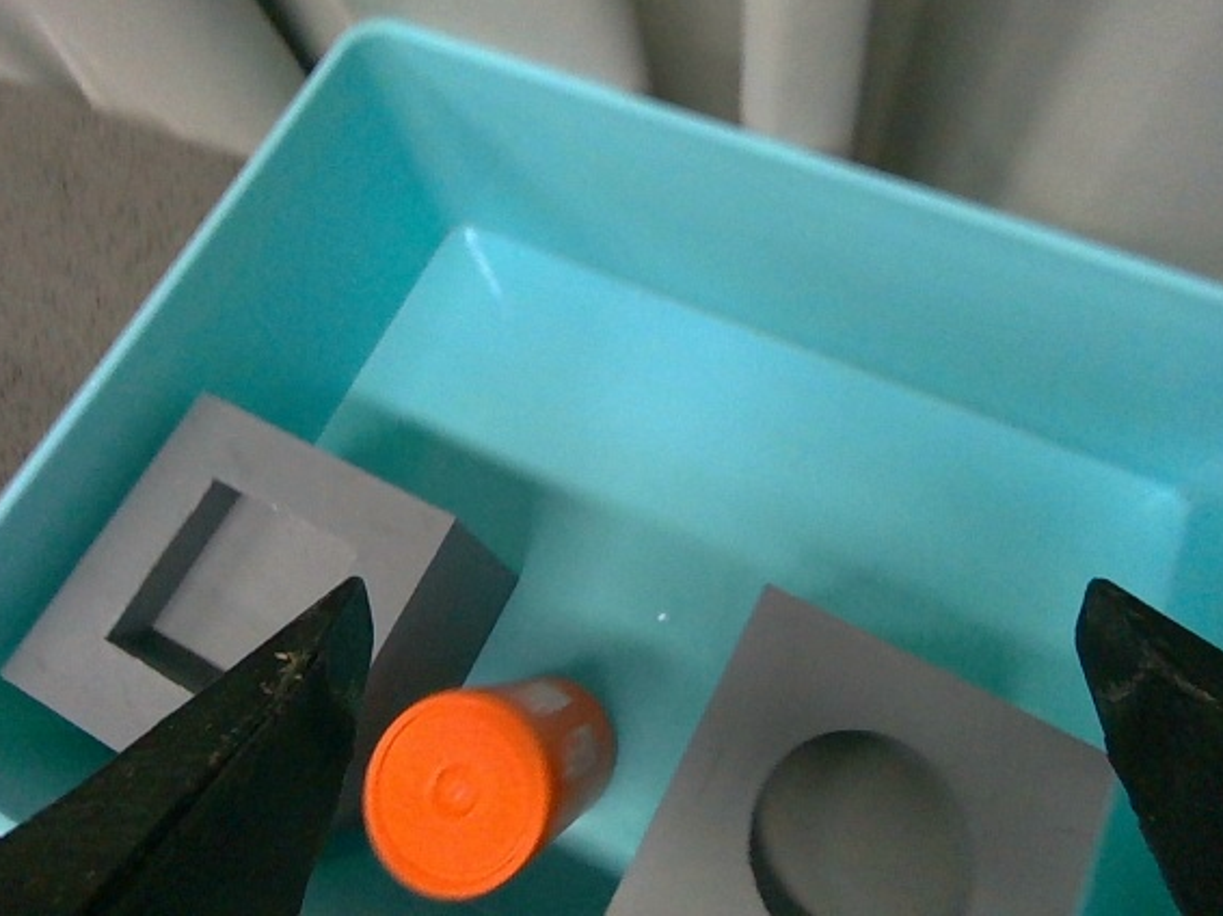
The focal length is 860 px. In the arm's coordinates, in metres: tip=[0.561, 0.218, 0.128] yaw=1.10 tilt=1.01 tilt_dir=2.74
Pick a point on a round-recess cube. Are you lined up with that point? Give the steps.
Round-recess cube: at (809, 692)
Going straight down, the gripper lands at: (719, 728)
Error right in the image ≈ 0.021 m
Error up in the image ≈ 0.007 m
Image right, in the arm's axes = (cos(yaw), sin(yaw)) = (cos(1.10), sin(1.10)) = (0.454, 0.891)
Image up, in the arm's axes = (-sin(yaw), cos(yaw)) = (-0.891, 0.454)
Move = error right × image right + error up × image up = 0.021 × (0.454, 0.891) + 0.007 × (-0.891, 0.454) = (0.003, 0.022) m
New position = tip + move = (0.561, 0.218) + (0.003, 0.022) = (0.564, 0.240) m
Distance to move = √(0.003² + 0.022²) = 0.022 m
Lined up (within 0.02 m)? 0.022 ≥ 0.02, so no
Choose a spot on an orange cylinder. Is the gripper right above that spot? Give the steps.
Orange cylinder: at (461, 798)
Going straight down, the gripper lands at: (719, 728)
Error right in the image ≈ -0.060 m
Error up in the image ≈ -0.016 m
Image right, in the arm's axes = (cos(yaw), sin(yaw)) = (cos(1.10), sin(1.10)) = (0.454, 0.891)
Image up, in the arm's axes = (-sin(yaw), cos(yaw)) = (-0.891, 0.454)
Move = error right × image right + error up × image up = -0.060 × (0.454, 0.891) + (-0.016) × (-0.891, 0.454) = (-0.013, -0.061) m
New position = tip + move = (0.561, 0.218) + (-0.013, -0.061) = (0.548, 0.157) m
Distance to move = √((-0.013)² + (-0.061)²) = 0.062 m
Lined up (within 0.02 m)? 0.062 ≥ 0.02, so no
